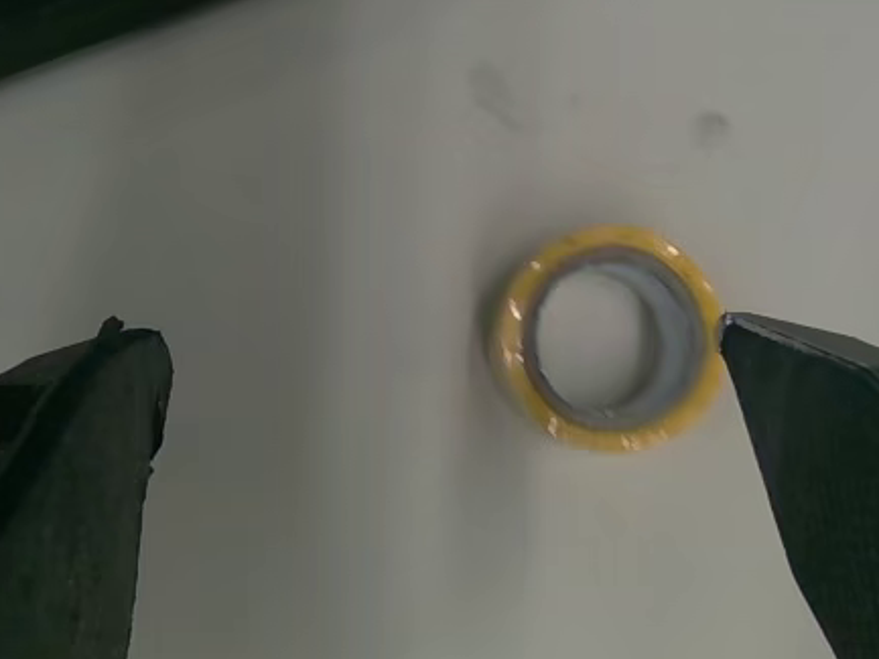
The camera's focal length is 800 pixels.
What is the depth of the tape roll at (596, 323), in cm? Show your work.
Actual size ≈ 4.4 cm
Edges: (530, 258), (693, 420)
Size in pixels = √((693 - 530)² + (420 - 258)²) = 230 px
Distance = focal length × actual size / size in pixels = 800 × 4.4 / 230 = 15.3 cm
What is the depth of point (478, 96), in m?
0.172
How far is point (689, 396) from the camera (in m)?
0.156
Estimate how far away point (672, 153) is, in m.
0.171
